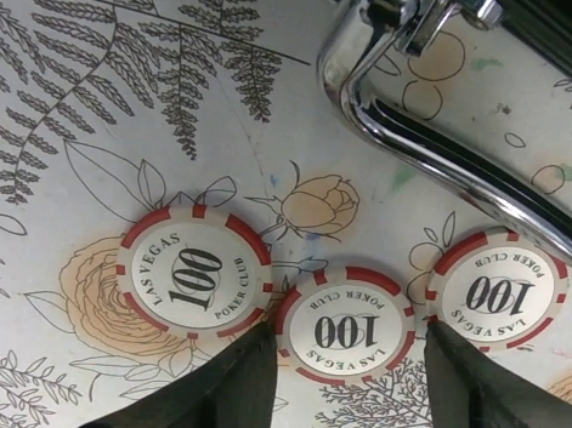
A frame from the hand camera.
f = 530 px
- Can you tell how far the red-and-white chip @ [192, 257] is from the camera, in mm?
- It's about 134 mm away.
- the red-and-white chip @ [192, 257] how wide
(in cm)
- About 3.9 cm across.
